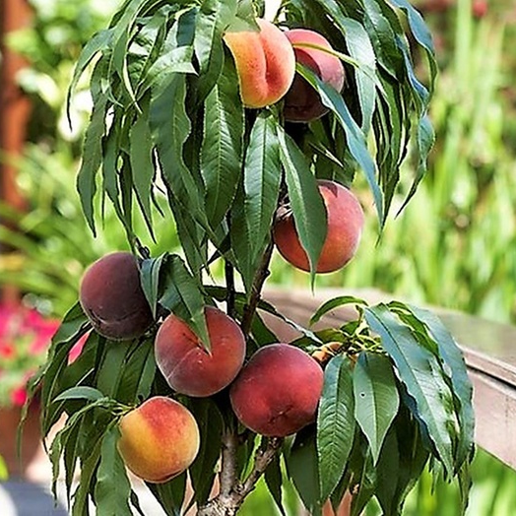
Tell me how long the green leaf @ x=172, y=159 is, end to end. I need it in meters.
0.14

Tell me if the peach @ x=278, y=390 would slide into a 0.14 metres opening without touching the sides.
yes

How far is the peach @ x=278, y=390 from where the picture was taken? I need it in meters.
1.57

